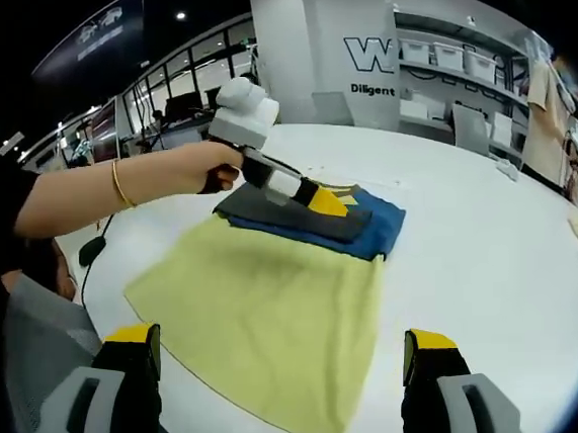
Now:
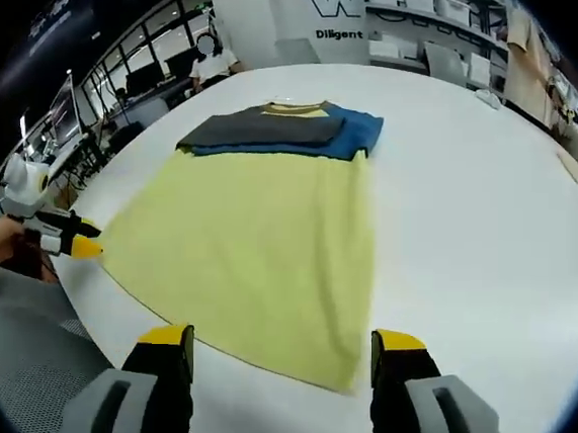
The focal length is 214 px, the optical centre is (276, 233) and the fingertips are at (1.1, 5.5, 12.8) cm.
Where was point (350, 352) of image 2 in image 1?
[341, 421]
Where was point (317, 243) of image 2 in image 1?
[330, 335]
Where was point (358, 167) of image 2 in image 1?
[376, 270]
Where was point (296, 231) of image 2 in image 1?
[314, 323]
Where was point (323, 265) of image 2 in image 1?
[332, 353]
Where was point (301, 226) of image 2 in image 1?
[318, 320]
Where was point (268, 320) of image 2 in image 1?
[278, 388]
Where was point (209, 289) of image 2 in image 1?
[229, 354]
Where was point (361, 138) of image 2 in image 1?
[383, 236]
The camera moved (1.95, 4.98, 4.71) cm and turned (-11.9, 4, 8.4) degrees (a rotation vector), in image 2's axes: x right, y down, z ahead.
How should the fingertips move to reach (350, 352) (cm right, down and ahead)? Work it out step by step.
Match in image 1: (341, 421)
Lens distortion: too large to triangulate
Depth ≈ 12.1 cm
Right of the camera ≈ 5.0 cm
Down from the camera ≈ 8.0 cm
From the fingertips = (right, down, depth) - fingertips = (5.0, 8.0, 12.1) - (1.1, 5.5, 12.8) = (3.9, 2.5, -0.7) cm
Between the fingers? no
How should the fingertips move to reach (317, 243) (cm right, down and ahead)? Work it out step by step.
Match in image 1: (330, 335)
Lens distortion: too large to triangulate
Depth ≈ 18.1 cm
Right of the camera = (x - centre x) * depth / focal length = (317 - 276) * 18.1 / 214 = 3.5 cm
Down from the camera = (y - centre y) * depth / focal length = (243 - 233) * 18.1 / 214 = 0.8 cm
From the fingertips = (right, down, depth) - fingertips = (3.5, 0.8, 18.1) - (1.1, 5.5, 12.8) = (2.4, -4.7, 5.3) cm
Between the fingers? no
